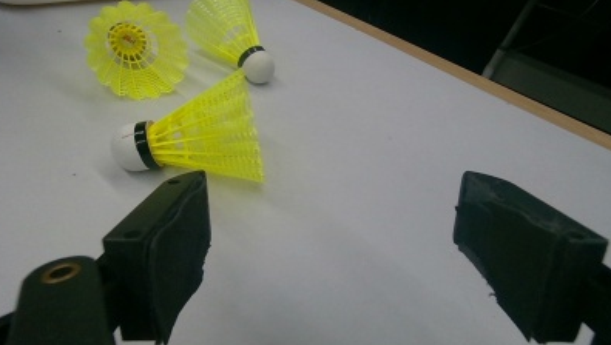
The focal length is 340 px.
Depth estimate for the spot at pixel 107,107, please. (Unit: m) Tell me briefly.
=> Looking through the camera, the spot at pixel 107,107 is about 0.226 meters away.
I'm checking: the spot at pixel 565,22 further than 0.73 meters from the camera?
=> Yes
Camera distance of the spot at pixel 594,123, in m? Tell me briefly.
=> From the viewpoint of this photo, the spot at pixel 594,123 is 1.384 meters away.
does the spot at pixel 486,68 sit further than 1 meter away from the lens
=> Yes
